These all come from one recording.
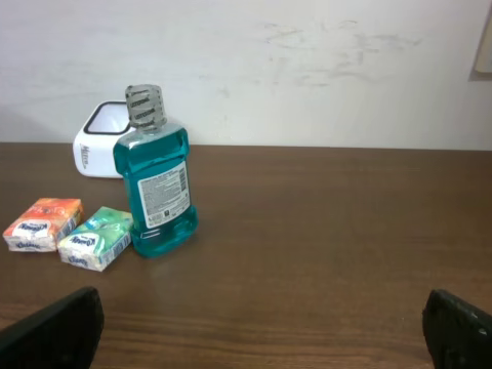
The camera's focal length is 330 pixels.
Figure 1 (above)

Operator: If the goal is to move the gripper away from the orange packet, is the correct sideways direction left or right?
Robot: right
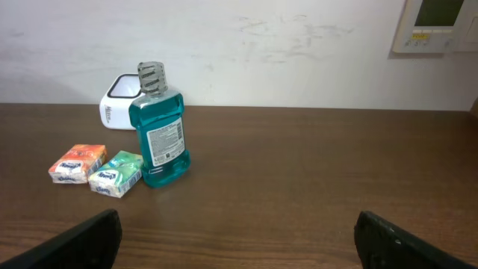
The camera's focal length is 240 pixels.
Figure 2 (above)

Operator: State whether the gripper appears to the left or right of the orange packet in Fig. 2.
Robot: right
